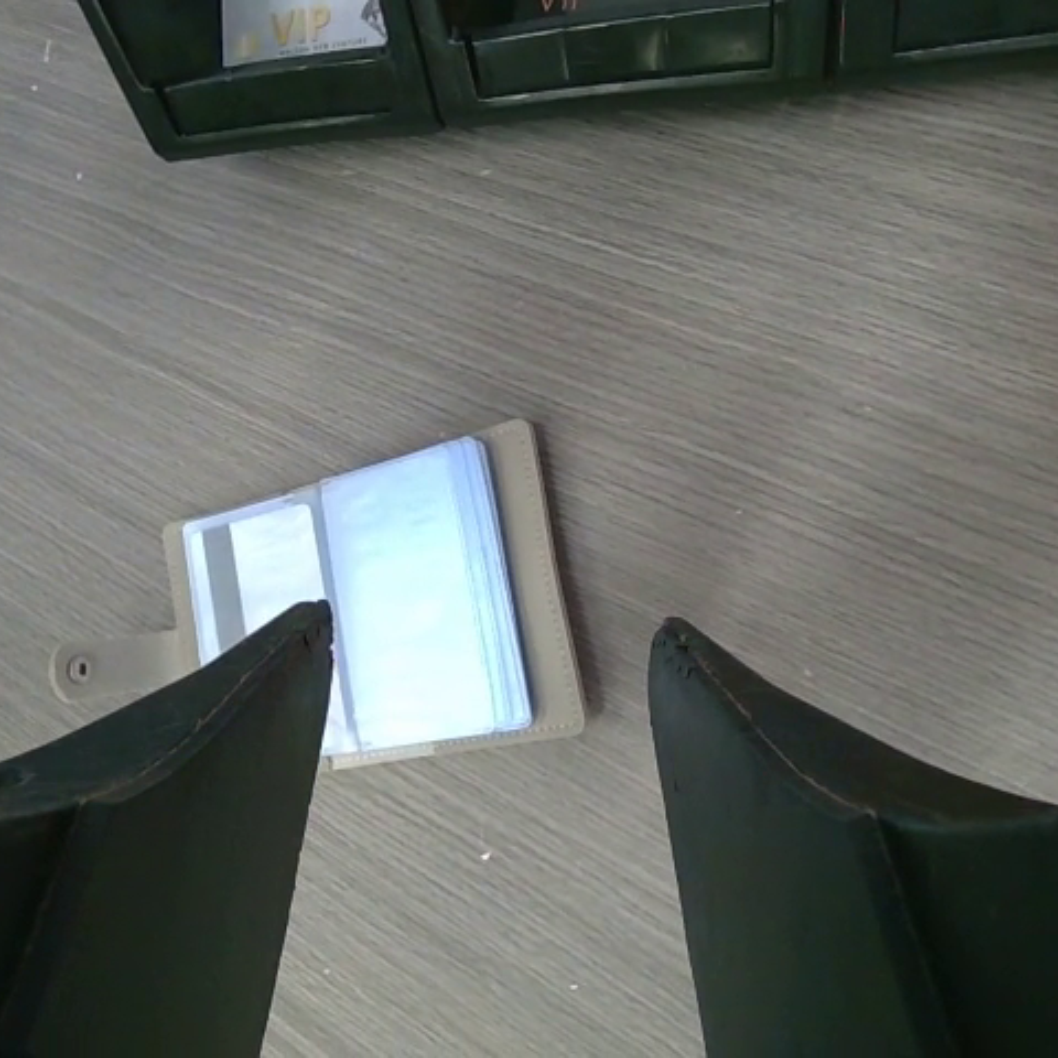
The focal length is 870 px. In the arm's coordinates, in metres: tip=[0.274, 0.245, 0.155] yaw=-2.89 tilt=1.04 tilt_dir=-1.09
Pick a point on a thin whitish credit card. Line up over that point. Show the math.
Thin whitish credit card: pixel (289, 38)
Going straight down, the gripper lands at: (649, 633)
Error right in the image ~ -0.130 m
Error up in the image ~ 0.224 m
Image right, in the arm's axes = (cos(yaw), sin(yaw)) = (cos(-2.89), sin(-2.89)) = (-0.969, -0.249)
Image up, in the arm's axes = (-sin(yaw), cos(yaw)) = (0.249, -0.969)
Move = error right * image right + error up * image up = -0.130 * (-0.969, -0.249) + 0.224 * (0.249, -0.969) = (0.182, -0.185) m
Target = tip + move = (0.274, 0.245) + (0.182, -0.185) = (0.456, 0.060) m
Distance to move = sqrt(0.182**2 + (-0.185)**2) = 0.260 m
Lined up to begin with (within 0.02 m)? 0.260 >= 0.02, so no
